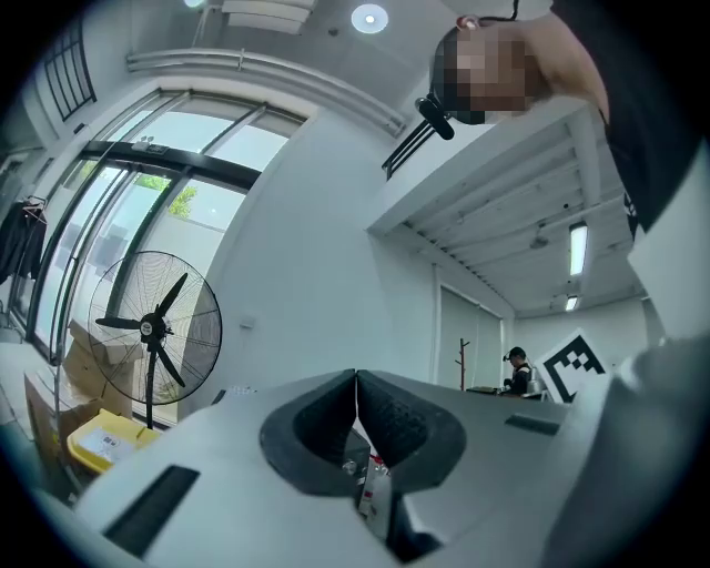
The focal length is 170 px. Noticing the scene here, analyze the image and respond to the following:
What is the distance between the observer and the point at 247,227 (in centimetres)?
125.4

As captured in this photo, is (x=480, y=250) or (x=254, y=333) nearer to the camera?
(x=254, y=333)

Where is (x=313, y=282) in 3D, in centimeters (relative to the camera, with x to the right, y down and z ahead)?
(-36.9, -1.2, 144.4)

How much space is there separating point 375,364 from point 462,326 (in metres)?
2.111

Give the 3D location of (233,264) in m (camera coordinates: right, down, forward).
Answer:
(-0.963, -0.151, 1.151)

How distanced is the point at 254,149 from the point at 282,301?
2.255 metres

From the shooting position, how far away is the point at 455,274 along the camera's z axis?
2.568 metres

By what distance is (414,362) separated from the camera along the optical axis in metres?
1.835

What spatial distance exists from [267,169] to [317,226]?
85.6 cm

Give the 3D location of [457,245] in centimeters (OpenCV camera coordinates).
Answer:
(151.7, -56.5, 223.2)

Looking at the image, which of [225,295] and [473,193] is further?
[473,193]

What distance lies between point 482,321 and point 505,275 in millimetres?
1166

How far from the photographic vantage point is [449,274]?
254.4 cm

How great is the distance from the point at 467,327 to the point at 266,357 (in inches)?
131.41

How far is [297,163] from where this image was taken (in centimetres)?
161.4

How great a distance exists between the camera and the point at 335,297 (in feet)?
4.975

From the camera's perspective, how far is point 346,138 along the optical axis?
6.897 feet

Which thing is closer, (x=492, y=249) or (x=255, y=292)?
(x=255, y=292)

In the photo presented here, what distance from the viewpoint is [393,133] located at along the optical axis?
2.604 metres

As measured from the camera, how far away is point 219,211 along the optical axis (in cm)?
146.4

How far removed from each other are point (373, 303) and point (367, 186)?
153.0 centimetres

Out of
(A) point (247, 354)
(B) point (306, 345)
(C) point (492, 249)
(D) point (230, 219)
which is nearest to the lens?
(A) point (247, 354)

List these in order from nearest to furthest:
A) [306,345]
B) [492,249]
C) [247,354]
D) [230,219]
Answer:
1. [247,354]
2. [306,345]
3. [230,219]
4. [492,249]
